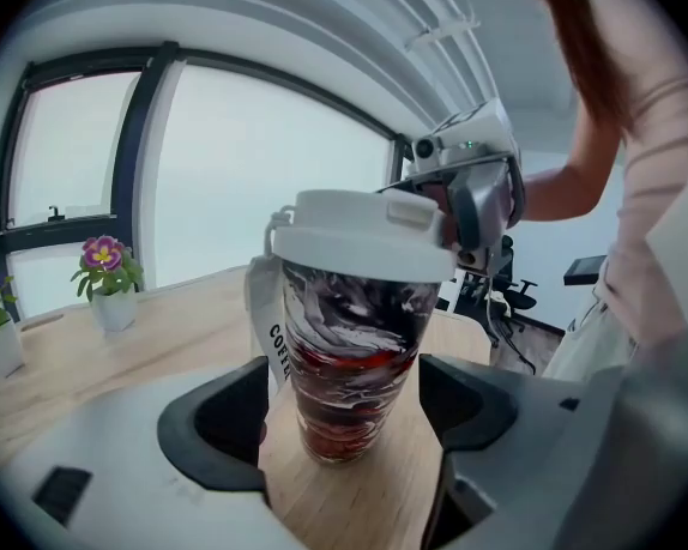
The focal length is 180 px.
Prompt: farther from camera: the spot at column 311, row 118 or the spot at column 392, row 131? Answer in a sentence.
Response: The spot at column 392, row 131 is farther.

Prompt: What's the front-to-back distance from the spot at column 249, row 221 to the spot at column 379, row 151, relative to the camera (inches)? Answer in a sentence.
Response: The spot at column 379, row 151 is farther by 15.7 inches.

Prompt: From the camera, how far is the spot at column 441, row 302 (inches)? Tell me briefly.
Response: 36.4 inches.

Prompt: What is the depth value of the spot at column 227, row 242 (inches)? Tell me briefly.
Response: Roughly 33.1 inches.

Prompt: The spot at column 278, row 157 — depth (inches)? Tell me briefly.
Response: Around 33.9 inches.

